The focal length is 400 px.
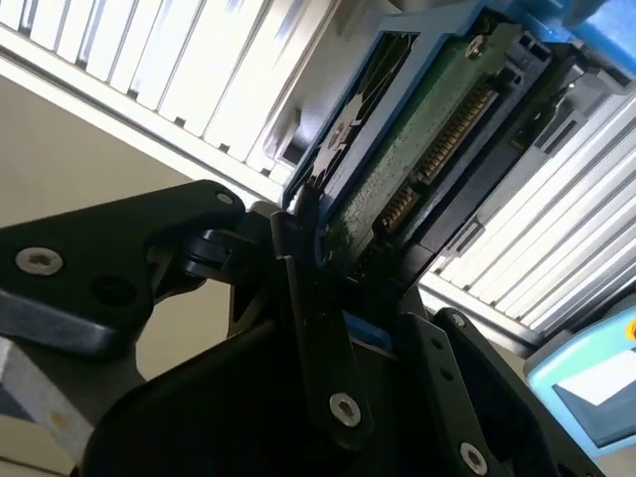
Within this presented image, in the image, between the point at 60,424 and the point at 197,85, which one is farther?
the point at 197,85

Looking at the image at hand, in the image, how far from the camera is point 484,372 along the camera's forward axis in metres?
0.10

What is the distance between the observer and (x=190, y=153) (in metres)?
0.34

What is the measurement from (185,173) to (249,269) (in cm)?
26.2

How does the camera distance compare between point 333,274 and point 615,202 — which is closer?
point 333,274

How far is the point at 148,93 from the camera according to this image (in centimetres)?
31.4

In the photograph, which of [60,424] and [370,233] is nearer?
[60,424]

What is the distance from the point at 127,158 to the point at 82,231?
29.9cm

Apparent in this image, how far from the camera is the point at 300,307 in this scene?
0.276 ft

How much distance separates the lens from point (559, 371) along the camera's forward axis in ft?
1.35

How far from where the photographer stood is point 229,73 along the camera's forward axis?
305mm

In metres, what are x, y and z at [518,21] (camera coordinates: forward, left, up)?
(0.094, -0.049, 0.052)

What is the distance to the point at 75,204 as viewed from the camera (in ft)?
1.21

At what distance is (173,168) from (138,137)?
0.122ft

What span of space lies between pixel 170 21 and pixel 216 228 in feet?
0.83

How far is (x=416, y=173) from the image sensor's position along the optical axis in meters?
0.10

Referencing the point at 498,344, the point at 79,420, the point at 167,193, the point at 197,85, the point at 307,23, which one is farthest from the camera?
the point at 498,344

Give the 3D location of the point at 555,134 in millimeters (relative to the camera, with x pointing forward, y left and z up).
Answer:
(294, -180, 77)

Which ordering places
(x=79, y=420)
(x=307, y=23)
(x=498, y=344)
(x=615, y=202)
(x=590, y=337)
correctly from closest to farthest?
(x=79, y=420) < (x=307, y=23) < (x=615, y=202) < (x=590, y=337) < (x=498, y=344)

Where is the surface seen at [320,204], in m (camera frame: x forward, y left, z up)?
(0.145, -0.002, 0.012)

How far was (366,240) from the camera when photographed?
109 millimetres

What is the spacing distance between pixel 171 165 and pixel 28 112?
0.12 meters

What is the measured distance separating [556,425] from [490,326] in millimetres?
380
